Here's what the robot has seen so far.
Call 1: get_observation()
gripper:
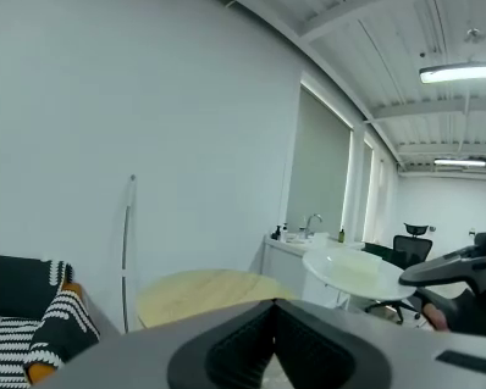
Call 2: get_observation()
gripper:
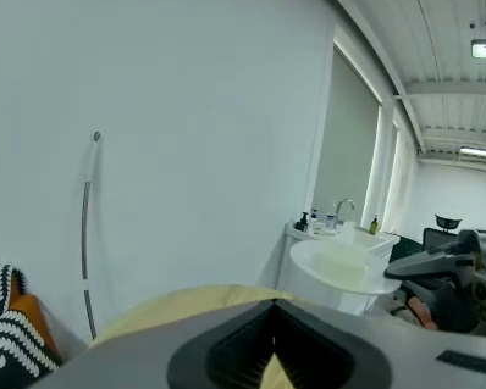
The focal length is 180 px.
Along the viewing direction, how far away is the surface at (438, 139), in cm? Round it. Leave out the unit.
242
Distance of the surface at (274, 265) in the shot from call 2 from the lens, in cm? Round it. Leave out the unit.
112
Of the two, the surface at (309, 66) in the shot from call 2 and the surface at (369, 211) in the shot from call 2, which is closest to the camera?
surface at (309, 66) in the shot from call 2
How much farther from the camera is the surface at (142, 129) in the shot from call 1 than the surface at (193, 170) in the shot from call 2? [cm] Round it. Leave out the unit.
20
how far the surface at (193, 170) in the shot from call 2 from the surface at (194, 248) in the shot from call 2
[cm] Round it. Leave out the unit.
35
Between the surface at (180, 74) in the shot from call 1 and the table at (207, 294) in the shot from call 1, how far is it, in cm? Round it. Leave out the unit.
123
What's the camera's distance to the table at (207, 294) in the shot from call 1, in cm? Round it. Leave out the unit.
63
